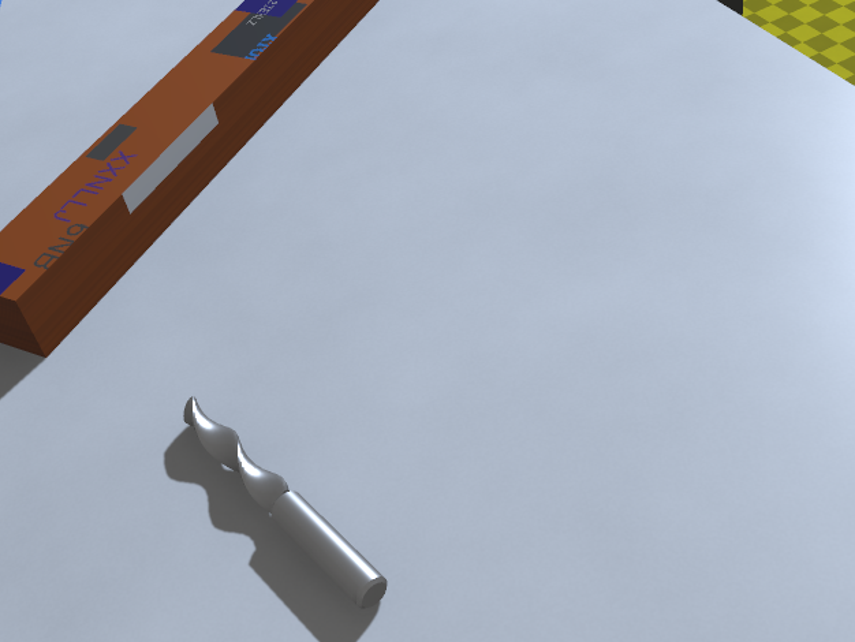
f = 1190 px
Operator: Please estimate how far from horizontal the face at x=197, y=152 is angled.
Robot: 90°.
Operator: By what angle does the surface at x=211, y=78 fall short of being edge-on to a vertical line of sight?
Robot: 90°.
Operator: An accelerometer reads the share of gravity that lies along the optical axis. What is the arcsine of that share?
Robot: 44°.
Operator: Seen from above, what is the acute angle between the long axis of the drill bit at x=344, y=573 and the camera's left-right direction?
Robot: 50°.
